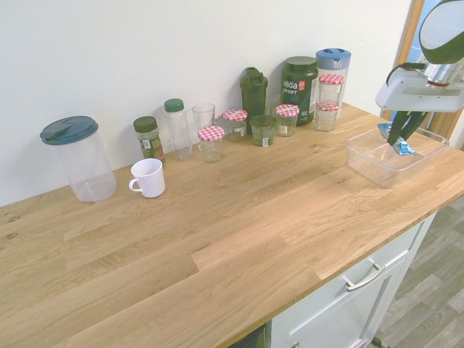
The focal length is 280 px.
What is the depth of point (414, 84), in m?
0.57
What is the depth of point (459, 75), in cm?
54.6
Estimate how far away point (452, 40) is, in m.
0.42
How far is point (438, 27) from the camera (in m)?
0.43
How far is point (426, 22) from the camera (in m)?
0.45
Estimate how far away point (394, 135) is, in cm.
67.5
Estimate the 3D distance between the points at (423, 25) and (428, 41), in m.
0.04
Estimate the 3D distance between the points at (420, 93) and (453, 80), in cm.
5.7
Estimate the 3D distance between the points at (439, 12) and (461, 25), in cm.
4.5
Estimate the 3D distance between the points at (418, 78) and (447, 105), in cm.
11.7
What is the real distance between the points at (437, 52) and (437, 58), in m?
0.01
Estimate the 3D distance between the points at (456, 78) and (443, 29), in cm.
17.4
